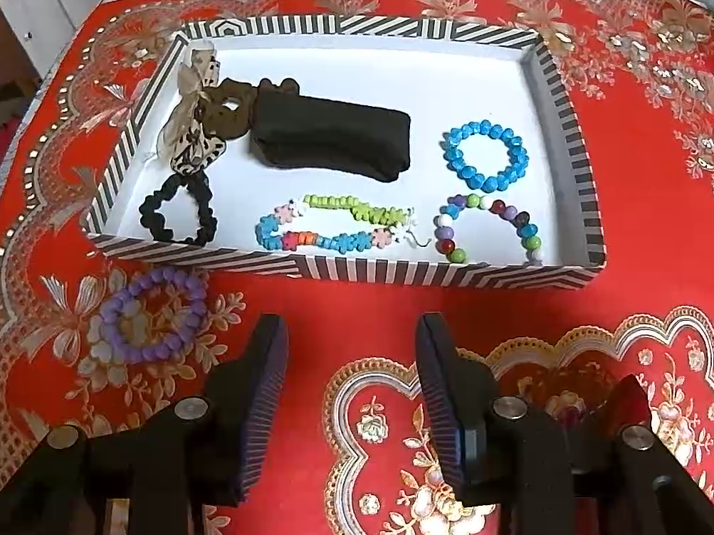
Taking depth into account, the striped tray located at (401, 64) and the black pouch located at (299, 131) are 13.8 cm apart.
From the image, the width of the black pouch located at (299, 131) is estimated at 4.8 cm.
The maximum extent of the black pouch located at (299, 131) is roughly 10.7 cm.
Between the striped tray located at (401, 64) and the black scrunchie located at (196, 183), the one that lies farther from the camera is the striped tray.
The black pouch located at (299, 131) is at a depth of 28.3 cm.
